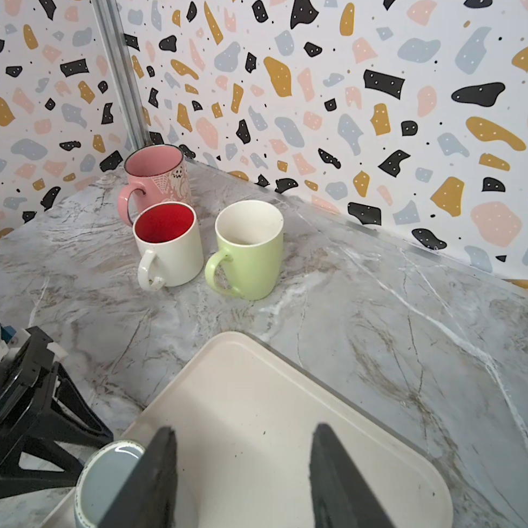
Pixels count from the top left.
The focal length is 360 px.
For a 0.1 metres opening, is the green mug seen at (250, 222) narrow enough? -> yes
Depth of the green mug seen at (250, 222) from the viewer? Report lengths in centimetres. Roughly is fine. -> roughly 47 centimetres
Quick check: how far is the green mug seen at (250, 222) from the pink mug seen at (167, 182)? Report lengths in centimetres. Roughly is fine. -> roughly 13 centimetres
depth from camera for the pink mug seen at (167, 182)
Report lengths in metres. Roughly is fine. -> roughly 0.51 metres
